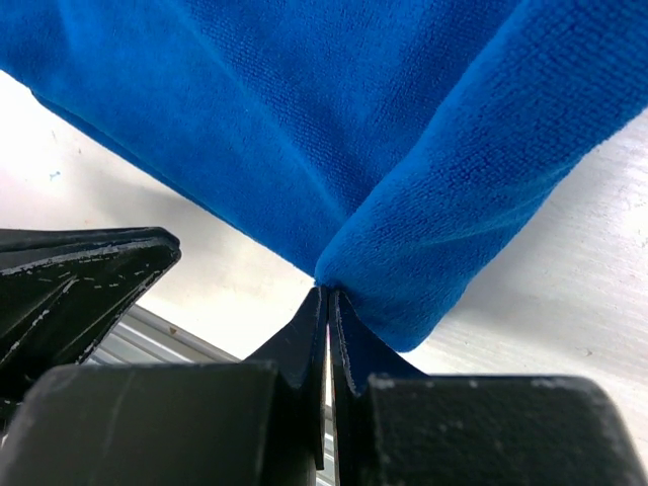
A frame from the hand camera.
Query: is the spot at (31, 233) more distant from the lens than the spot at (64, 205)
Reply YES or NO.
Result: NO
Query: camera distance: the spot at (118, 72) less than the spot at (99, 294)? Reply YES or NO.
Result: NO
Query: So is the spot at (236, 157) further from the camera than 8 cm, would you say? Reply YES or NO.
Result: YES
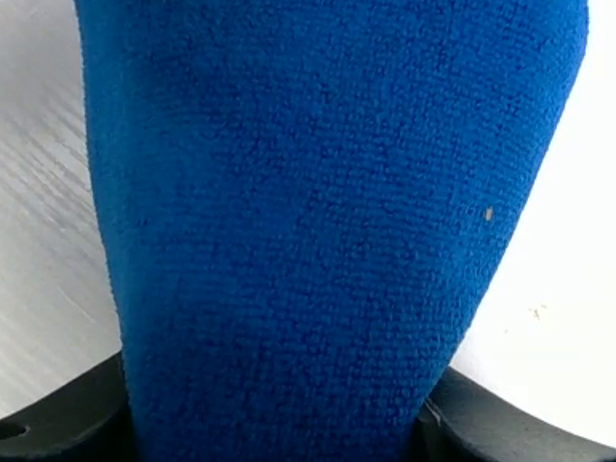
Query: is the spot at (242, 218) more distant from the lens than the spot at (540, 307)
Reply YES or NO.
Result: NO
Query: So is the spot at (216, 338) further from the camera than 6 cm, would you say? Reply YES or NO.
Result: YES
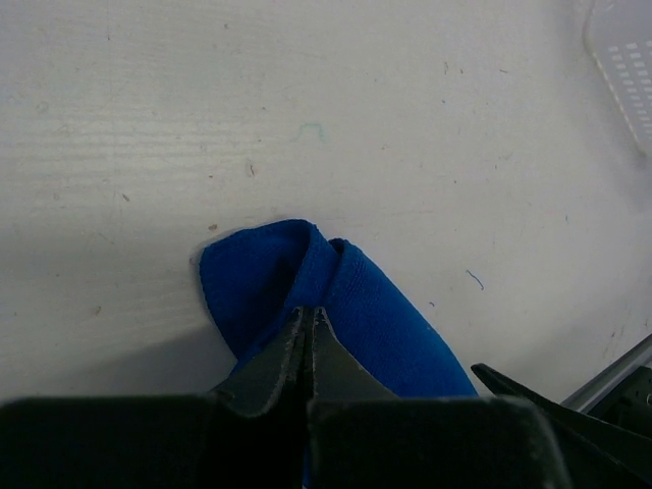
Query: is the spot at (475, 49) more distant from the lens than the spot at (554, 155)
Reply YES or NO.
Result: NO
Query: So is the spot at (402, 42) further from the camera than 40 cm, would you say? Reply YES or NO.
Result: NO
